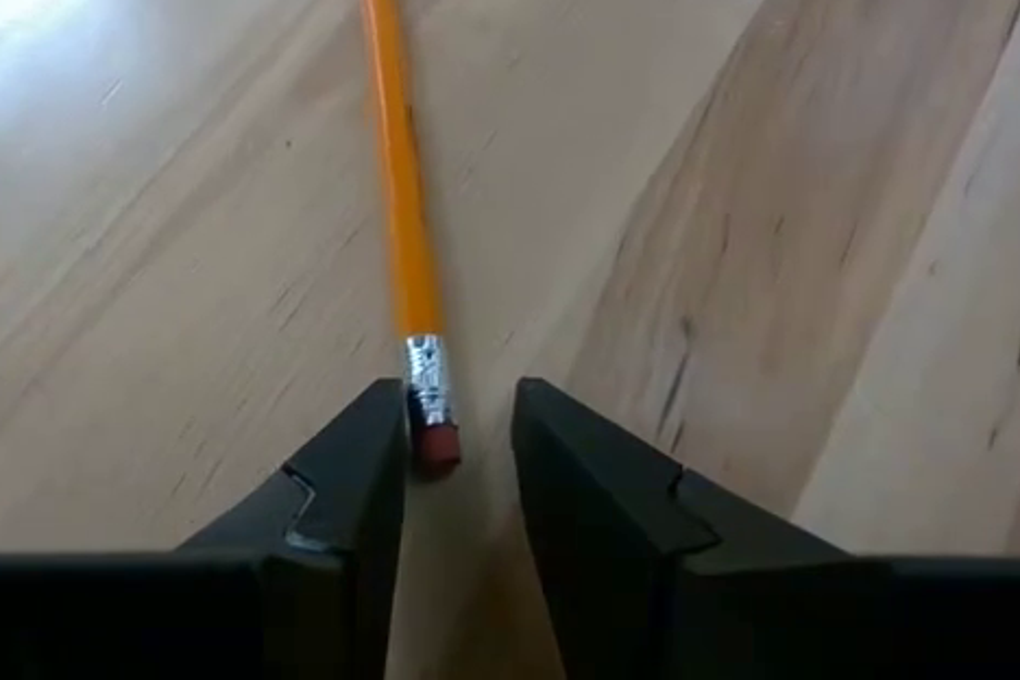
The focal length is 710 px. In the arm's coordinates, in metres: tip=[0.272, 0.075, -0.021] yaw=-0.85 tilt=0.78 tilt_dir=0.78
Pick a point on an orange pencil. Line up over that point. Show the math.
Orange pencil: at (410, 253)
Going straight down, the gripper lands at: (473, 416)
Gap right in the picture ≈ -0.009 m
Gap up in the picture ≈ 0.025 m
Picture right, in the arm's axes = (cos(yaw), sin(yaw)) = (cos(-0.85), sin(-0.85)) = (0.660, -0.751)
Picture up, in the arm's axes = (-sin(yaw), cos(yaw)) = (0.751, 0.660)
Move = gap right × picture right + gap up × picture up = -0.009 × (0.660, -0.751) + 0.025 × (0.751, 0.660) = (0.013, 0.023) m
Goal = tip + move = (0.272, 0.075) + (0.013, 0.023) = (0.285, 0.098) m
Distance to move = √(0.013² + 0.023²) = 0.026 m
Already lined up (within 0.02 m)? 0.026 ≥ 0.02, so no
